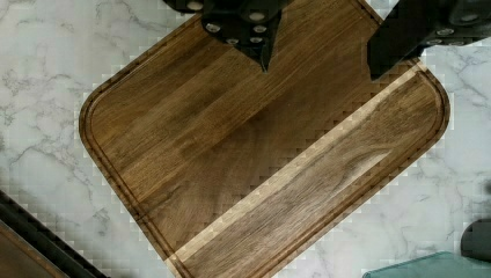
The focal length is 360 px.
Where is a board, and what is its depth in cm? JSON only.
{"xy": [242, 155], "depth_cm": 43.5}
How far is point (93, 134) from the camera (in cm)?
44.5
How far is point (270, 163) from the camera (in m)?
0.432
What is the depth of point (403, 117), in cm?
43.8
